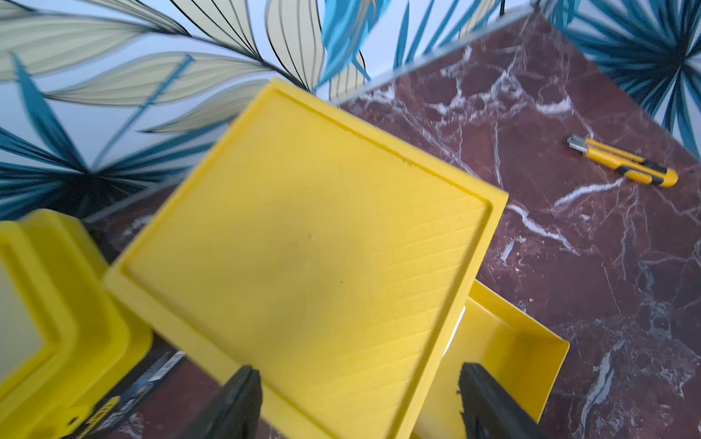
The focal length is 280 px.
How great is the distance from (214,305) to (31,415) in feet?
0.581

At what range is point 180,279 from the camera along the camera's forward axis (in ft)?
0.603

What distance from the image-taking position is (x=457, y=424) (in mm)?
336

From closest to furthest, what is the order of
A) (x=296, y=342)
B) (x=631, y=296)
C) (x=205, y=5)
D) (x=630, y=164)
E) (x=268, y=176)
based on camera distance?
1. (x=296, y=342)
2. (x=268, y=176)
3. (x=205, y=5)
4. (x=631, y=296)
5. (x=630, y=164)

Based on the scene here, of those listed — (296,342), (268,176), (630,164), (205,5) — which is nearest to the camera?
(296,342)

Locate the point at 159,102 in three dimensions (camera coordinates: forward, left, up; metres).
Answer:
(0.387, 0.256, 0.148)

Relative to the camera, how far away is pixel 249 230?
193mm

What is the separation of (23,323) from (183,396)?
19.7 cm

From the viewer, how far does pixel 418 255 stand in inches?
7.21

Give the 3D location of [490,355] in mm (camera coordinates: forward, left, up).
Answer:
(359, -178, -162)

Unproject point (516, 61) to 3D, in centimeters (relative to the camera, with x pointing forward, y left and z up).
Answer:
(52.1, -31.4, 27.9)

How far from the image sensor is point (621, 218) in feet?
1.355

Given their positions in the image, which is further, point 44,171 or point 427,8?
point 427,8

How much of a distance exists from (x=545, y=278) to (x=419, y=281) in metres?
0.316

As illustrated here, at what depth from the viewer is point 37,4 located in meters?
0.264

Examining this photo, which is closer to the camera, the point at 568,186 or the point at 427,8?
the point at 568,186

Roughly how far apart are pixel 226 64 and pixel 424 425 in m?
0.502

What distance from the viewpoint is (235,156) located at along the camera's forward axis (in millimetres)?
211

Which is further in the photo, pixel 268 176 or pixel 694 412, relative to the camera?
pixel 694 412

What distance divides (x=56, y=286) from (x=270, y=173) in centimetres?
19.5

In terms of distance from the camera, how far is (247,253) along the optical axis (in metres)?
0.188

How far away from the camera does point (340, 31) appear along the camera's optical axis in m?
0.436

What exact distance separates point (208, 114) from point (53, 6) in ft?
0.590
